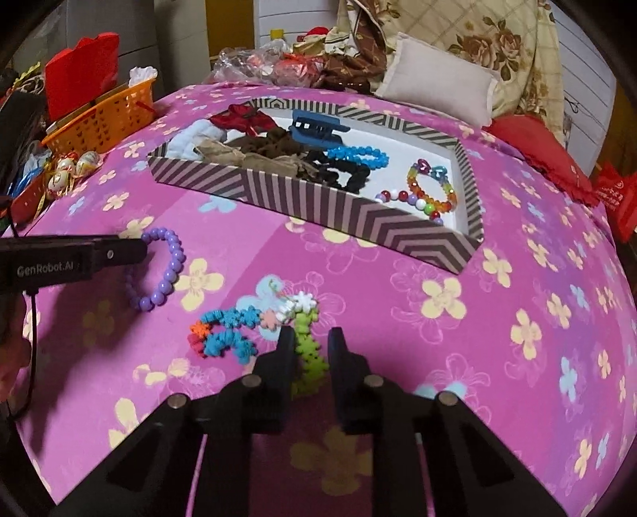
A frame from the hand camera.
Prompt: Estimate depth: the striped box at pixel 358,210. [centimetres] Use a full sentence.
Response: The camera is separated from the striped box at pixel 358,210 by 15.4 cm.

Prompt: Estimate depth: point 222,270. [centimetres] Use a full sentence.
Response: The camera is separated from point 222,270 by 15.8 cm.

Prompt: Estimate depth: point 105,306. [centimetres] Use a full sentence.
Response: The camera is separated from point 105,306 by 13.7 cm.

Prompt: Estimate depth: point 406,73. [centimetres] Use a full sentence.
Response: The camera is separated from point 406,73 by 56.9 cm.

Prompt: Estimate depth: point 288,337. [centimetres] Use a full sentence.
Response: The camera is separated from point 288,337 by 10.9 cm.

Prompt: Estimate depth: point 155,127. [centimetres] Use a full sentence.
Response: The camera is separated from point 155,127 by 39.9 cm.

